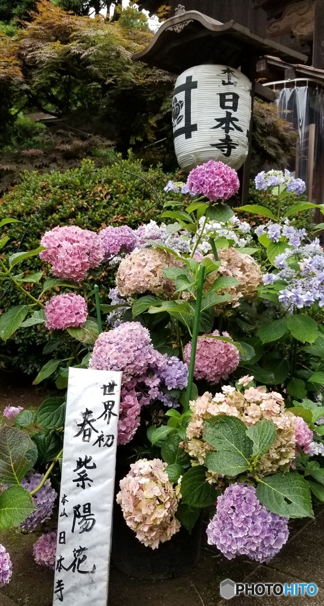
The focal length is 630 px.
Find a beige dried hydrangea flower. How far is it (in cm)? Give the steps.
Position in the image: (249, 415)
Edge pixels: (192, 411), (295, 435)
Span in pixels = sqrt((295 - 192)^2 + (435 - 411)^2) = 106 px
Real span ≈ 27.7 cm
Depth = focal length * real span / span in pixels = 630 * 27.7 / 106 = 164.6 cm
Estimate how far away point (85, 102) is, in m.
4.824
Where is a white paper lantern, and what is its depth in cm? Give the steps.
Position in the image: (211, 116)
Edge pixels: (209, 159), (215, 66)
Span in pixels = sqrt((215 - 209)^2 + (159 - 66)^2) = 93 px
Real span ≈ 52.3 cm
Depth = focal length * real span / span in pixels = 630 * 52.3 / 93 = 354.3 cm
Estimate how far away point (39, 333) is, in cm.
301.3
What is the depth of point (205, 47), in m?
3.527
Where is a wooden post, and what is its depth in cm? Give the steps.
Position in the image: (246, 165)
Edge pixels: (245, 203), (251, 55)
Span in pixels = sqrt((251 - 245)^2 + (203 - 55)^2) = 148 px
Real span ≈ 86.3 cm
Depth = focal length * real span / span in pixels = 630 * 86.3 / 148 = 367.4 cm
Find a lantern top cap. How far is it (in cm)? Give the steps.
Position in the image: (208, 44)
Edge pixels: (135, 52), (306, 56)
Span in pixels = sqrt((306 - 135)^2 + (56 - 52)^2) = 171 px
Real span ≈ 96.6 cm
Depth = focal length * real span / span in pixels = 630 * 96.6 / 171 = 355.9 cm
